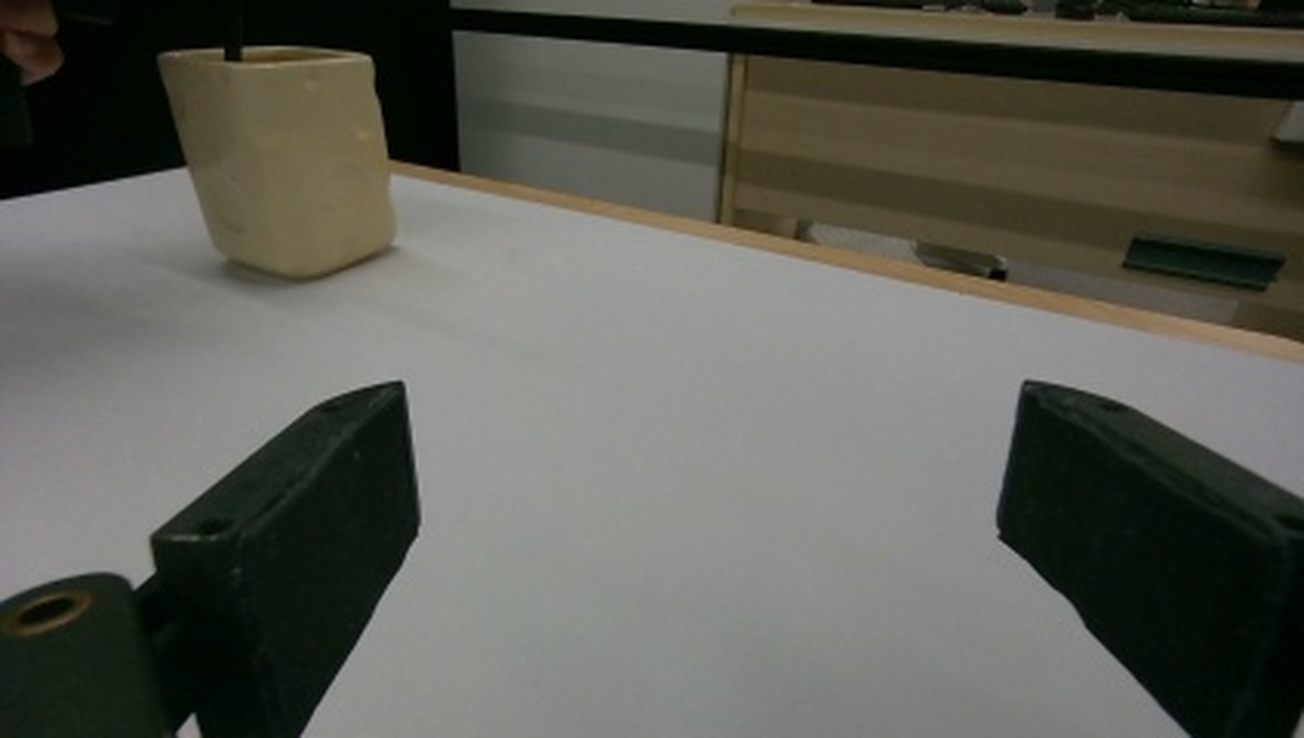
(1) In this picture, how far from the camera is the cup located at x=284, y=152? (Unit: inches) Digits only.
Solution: 13.0
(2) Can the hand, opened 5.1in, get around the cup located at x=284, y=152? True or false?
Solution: true
